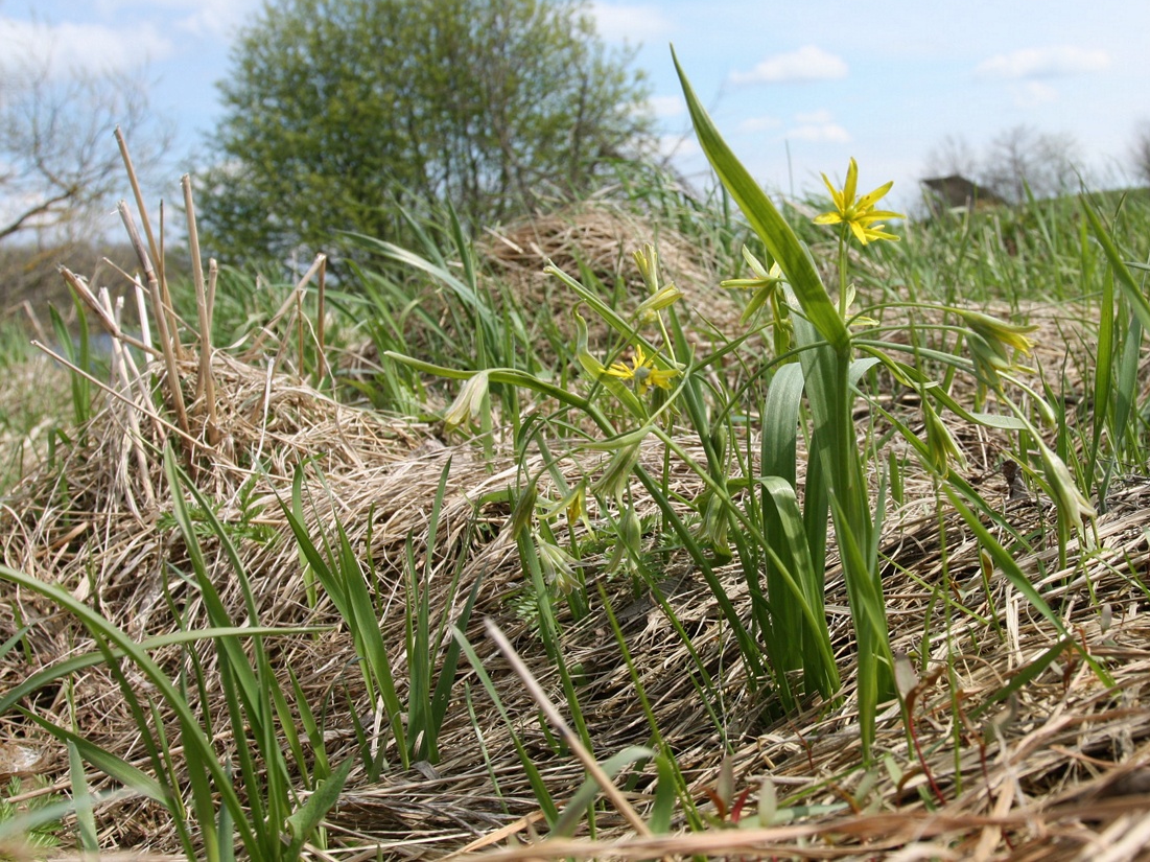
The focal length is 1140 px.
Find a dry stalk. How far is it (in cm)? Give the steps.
Pixel: (160, 318)
Edge pixels: (134, 183), (188, 437)
Apparent span = √((188 − 134)² + (437 − 183)²) = 260 px
Real span ≈ 20.0 cm
Depth = focal length × real span / apparent span = 1140 × 20.0 / 260 = 87.7 cm
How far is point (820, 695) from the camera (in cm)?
55.0
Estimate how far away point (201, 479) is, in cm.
91.0
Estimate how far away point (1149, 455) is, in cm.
74.0
